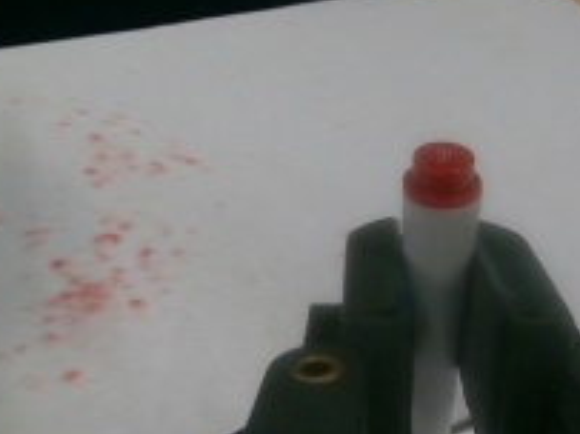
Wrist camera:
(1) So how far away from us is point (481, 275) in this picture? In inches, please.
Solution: Approx. 3.3 inches.
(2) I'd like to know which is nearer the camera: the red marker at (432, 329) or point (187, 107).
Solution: The red marker at (432, 329).
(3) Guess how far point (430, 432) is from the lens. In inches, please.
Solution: Approx. 3.8 inches.
